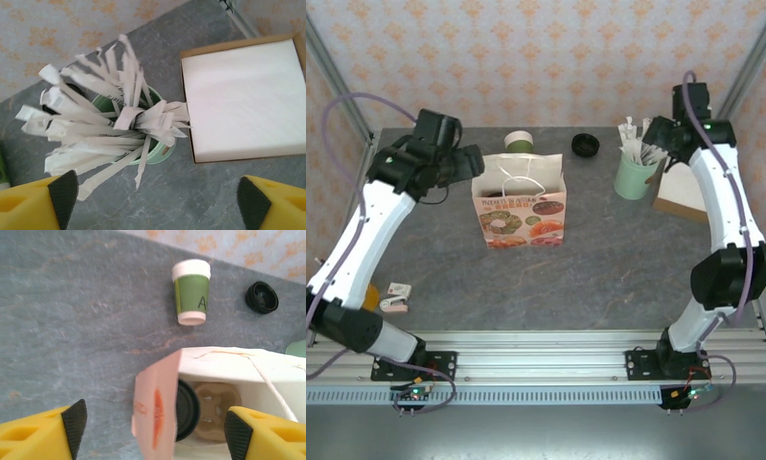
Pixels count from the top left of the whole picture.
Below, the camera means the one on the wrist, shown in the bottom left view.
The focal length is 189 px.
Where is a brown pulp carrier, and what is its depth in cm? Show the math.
Position in the image: (215, 410)
Edge pixels: (218, 383), (218, 442)
Apparent span = 442 - 383 = 59 px
Physical span ≈ 11.8 cm
Distance = focal length × physical span / apparent span = 189 × 11.8 / 59 = 37.8 cm
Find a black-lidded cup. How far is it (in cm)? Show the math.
Position in the image: (186, 410)
Edge pixels: (188, 384), (188, 435)
Apparent span = 435 - 384 = 51 px
Physical span ≈ 6.8 cm
Distance = focal length × physical span / apparent span = 189 × 6.8 / 51 = 25.2 cm
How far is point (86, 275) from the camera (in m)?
0.434
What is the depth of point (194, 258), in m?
0.517
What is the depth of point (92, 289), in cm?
42.8
